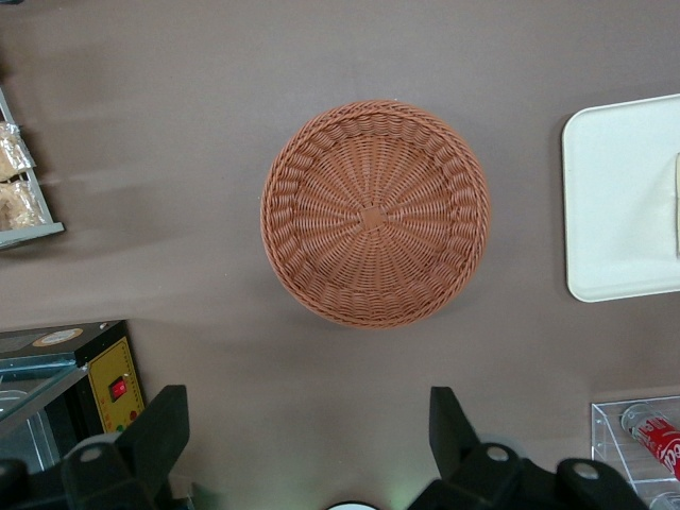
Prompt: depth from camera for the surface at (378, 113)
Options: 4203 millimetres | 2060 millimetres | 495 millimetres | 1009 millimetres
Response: 495 millimetres

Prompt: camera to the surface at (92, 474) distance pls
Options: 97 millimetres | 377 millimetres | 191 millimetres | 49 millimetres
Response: 97 millimetres

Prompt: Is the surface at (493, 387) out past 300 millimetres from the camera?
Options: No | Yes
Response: Yes

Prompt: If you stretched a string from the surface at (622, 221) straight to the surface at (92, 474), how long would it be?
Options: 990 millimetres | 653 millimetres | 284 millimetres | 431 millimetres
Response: 653 millimetres

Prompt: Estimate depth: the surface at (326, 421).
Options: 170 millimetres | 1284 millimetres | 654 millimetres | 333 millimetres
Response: 654 millimetres

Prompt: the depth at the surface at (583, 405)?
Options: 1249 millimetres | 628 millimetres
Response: 628 millimetres

